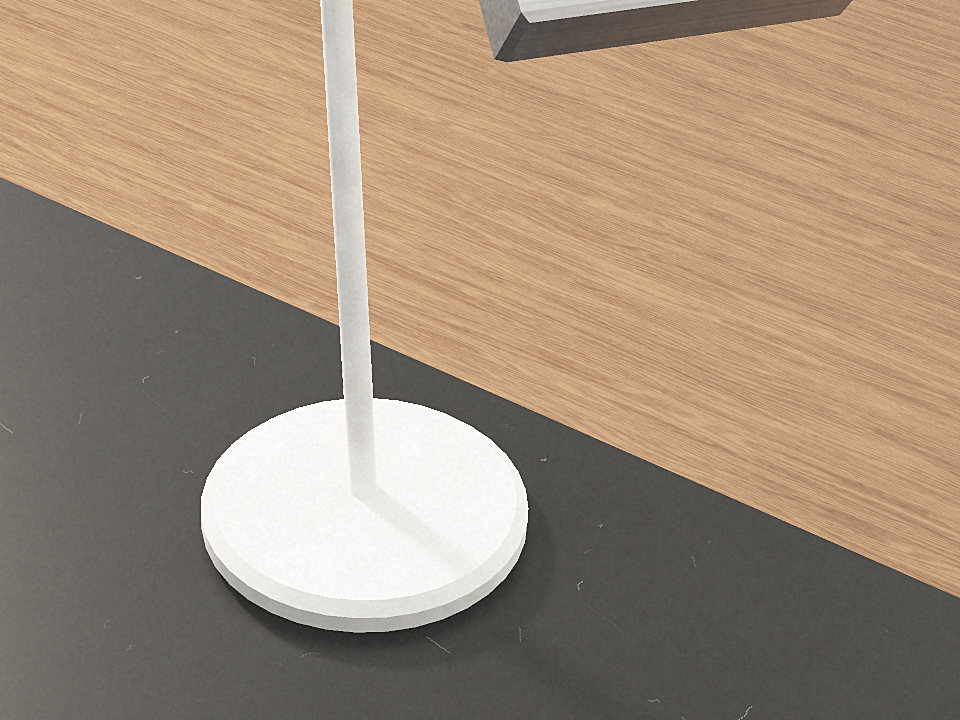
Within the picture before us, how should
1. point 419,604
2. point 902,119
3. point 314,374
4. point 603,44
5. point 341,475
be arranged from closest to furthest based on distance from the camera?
point 603,44 → point 419,604 → point 341,475 → point 314,374 → point 902,119

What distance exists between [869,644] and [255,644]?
0.248 meters

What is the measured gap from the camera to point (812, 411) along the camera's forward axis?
2.321m

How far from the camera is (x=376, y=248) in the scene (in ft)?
8.307

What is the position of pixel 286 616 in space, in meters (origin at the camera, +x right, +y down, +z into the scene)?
(-0.078, 0.103, 0.850)

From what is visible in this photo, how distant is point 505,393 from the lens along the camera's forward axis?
232.3cm

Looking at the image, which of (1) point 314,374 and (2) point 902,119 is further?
(2) point 902,119

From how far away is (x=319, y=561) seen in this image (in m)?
0.859

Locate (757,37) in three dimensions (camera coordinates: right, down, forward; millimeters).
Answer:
(390, -454, 2980)

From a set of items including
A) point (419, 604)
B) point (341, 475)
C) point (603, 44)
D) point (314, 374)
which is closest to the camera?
point (603, 44)

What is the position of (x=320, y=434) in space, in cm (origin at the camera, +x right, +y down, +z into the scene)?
(-6.9, 3.2, 92.2)

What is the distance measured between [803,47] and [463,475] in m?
2.164

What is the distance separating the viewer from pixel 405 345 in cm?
238.4

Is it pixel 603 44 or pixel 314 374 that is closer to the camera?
pixel 603 44

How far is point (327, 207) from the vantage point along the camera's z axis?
2.597 meters

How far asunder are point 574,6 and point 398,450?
46.3 cm

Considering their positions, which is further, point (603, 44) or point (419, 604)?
point (419, 604)

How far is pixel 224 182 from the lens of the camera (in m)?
2.631

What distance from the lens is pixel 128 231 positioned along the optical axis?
2538mm

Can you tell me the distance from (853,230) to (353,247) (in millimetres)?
1844

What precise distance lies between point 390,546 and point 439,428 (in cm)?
7.9

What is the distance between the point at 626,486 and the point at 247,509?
0.553 ft

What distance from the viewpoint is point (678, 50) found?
2.942 metres
